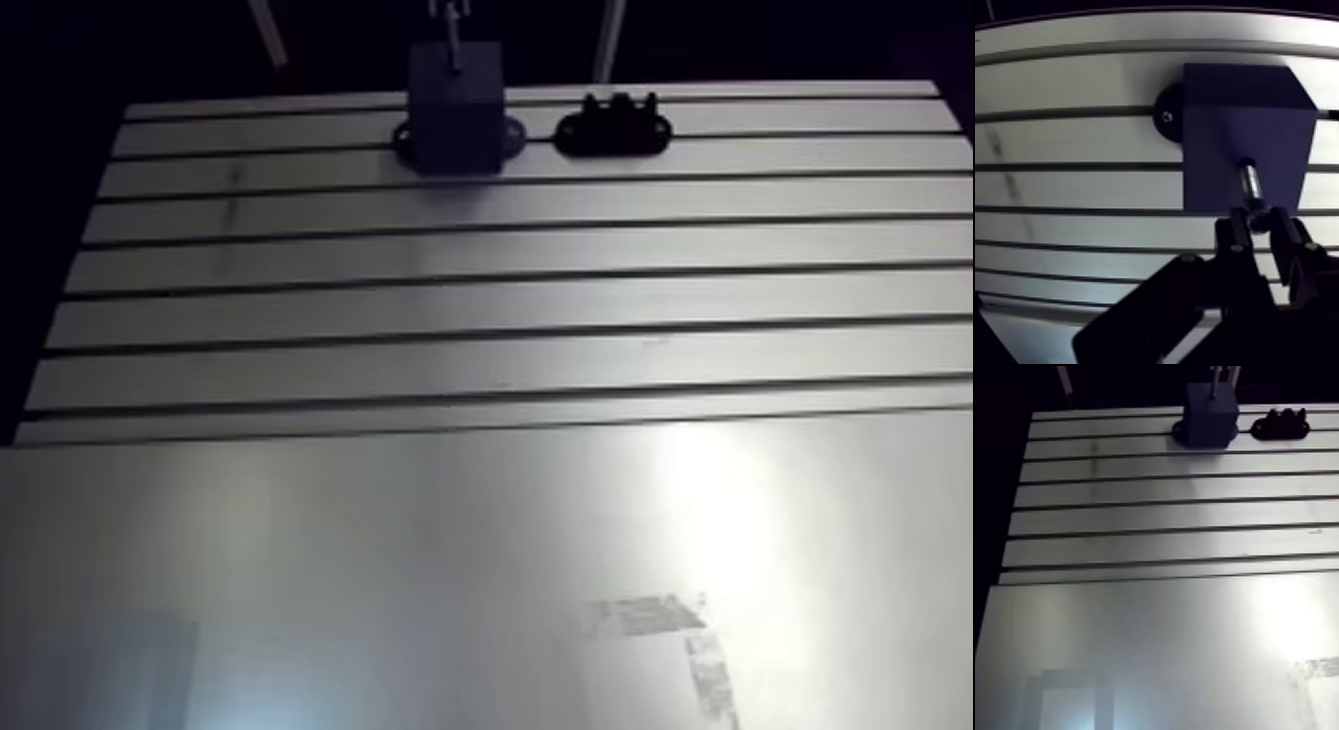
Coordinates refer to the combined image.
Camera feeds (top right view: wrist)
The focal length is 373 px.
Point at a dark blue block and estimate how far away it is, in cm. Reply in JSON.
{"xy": [1243, 126], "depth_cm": 19.8}
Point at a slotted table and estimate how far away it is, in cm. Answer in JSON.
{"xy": [1025, 184], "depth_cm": 31.3}
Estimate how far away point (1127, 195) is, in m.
0.32
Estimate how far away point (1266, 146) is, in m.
0.21
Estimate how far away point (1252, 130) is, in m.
0.20
